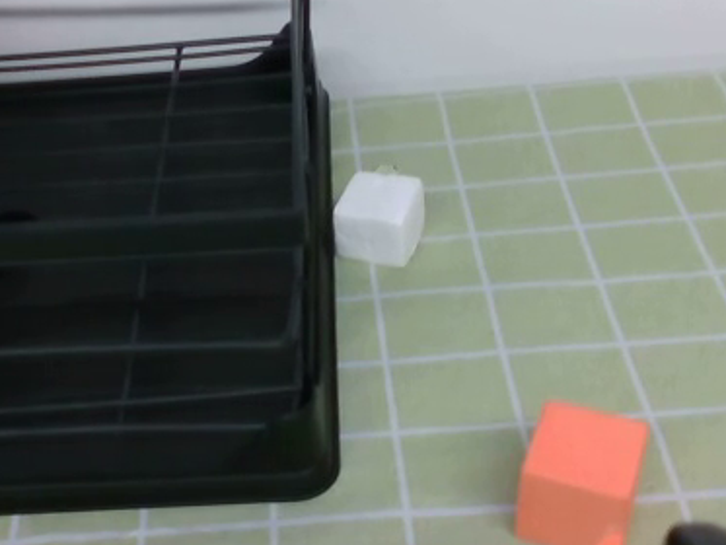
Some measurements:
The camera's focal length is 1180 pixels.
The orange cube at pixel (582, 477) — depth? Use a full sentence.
The distance between the lens and the orange cube at pixel (582, 477) is 41.6 centimeters.
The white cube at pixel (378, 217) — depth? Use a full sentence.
The distance between the lens and the white cube at pixel (378, 217) is 56.6 centimeters.
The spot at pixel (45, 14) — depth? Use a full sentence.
The distance between the lens and the spot at pixel (45, 14) is 69.6 centimeters.
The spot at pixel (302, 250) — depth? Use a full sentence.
The distance between the lens and the spot at pixel (302, 250) is 44.2 centimeters.
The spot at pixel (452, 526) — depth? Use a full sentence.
The distance between the lens and the spot at pixel (452, 526) is 45.3 centimeters.
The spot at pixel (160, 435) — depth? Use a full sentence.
The distance between the lens and the spot at pixel (160, 435) is 45.4 centimeters.
